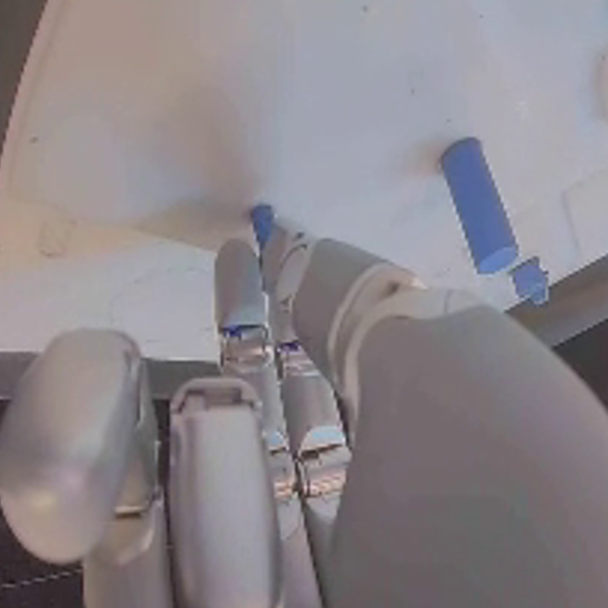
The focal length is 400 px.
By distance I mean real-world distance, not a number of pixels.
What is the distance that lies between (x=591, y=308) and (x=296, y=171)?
525 millimetres

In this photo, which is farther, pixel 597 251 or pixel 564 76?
pixel 597 251

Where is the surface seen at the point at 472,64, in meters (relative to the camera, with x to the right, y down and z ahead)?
(0.053, -0.067, 0.120)

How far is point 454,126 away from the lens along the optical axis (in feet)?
0.476

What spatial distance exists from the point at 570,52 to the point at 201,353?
24.4cm

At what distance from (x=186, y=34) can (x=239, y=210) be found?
0.069m

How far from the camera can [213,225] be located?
0.542 feet

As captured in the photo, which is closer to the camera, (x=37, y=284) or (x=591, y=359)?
(x=37, y=284)

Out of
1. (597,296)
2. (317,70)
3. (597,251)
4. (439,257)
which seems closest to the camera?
(317,70)

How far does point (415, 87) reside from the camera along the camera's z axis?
0.127m

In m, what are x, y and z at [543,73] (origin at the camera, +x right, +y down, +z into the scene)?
(0.084, -0.073, 0.125)

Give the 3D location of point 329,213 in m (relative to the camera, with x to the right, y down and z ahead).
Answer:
(0.011, -0.032, 0.177)

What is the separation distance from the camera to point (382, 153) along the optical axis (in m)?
0.151

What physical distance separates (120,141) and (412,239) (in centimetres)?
14.8

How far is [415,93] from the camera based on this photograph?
0.424 feet

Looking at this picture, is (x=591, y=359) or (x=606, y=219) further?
(x=591, y=359)

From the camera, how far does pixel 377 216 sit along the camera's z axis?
18.7cm

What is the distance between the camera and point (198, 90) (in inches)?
4.49

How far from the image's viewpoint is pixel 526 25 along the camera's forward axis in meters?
0.108

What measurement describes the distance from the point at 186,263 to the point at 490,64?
0.141 metres

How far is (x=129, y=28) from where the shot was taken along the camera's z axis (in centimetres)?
9.3

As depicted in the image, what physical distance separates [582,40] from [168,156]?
0.482ft

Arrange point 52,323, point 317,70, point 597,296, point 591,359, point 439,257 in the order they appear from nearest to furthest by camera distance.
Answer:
point 317,70, point 52,323, point 439,257, point 597,296, point 591,359
